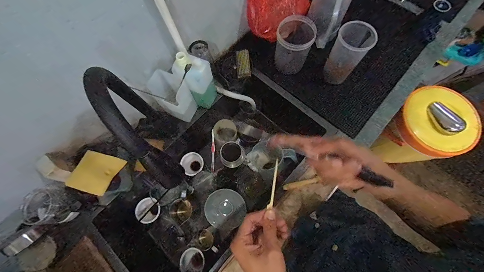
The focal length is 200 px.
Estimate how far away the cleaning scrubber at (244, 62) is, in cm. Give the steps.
Edges: (242, 49), (244, 78)
True size ≈ 9.8 cm
Size in pixels = √((244 − 242)² + (78 − 49)²) = 29 px
Depth = focal length × true size / size in pixels = 200 × 9.8 / 29 = 67.6 cm
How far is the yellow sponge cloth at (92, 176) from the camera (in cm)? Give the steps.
Edges: (65, 184), (127, 161)
True size ≈ 16.6 cm
Size in pixels = √((127 − 65)² + (184 − 161)²) = 66 px
Depth = focal length × true size / size in pixels = 200 × 16.6 / 66 = 50.3 cm
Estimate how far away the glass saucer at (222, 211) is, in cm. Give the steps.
Edges: (203, 208), (246, 208)
True size ≈ 16.0 cm
Size in pixels = 246 − 203 = 43 px
Depth = focal length × true size / size in pixels = 200 × 16.0 / 43 = 74.4 cm
